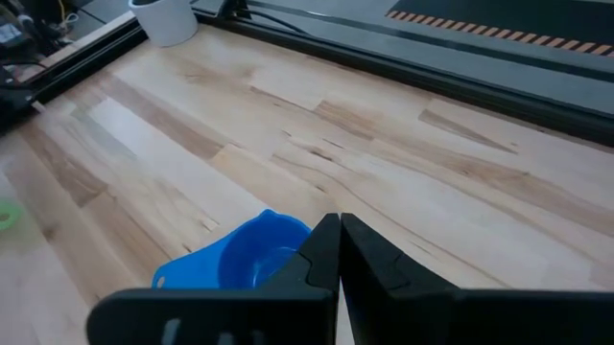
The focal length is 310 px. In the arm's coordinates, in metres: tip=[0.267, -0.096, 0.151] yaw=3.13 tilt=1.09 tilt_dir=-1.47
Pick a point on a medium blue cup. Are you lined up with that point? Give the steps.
Medium blue cup: pixel (235, 264)
Going straight down, the gripper lands at: (373, 337)
Gap right in the picture ≈ -0.098 m
Gap up in the picture ≈ 0.048 m
Picture right, in the arm's axes = (cos(yaw), sin(yaw)) = (cos(3.13), sin(3.13)) = (-1.000, 0.012)
Picture up, in the arm's axes = (-sin(yaw), cos(yaw)) = (-0.012, -1.000)
Move = gap right × picture right + gap up × picture up = -0.098 × (-1.000, 0.012) + 0.048 × (-0.012, -1.000) = (0.097, -0.049) m
Goal = tip + move = (0.267, -0.096) + (0.097, -0.049) = (0.364, -0.145) m
Distance to move = √(0.097² + (-0.049)²) = 0.109 m
Lined up (within 0.02 m)? 0.109 ≥ 0.02, so no
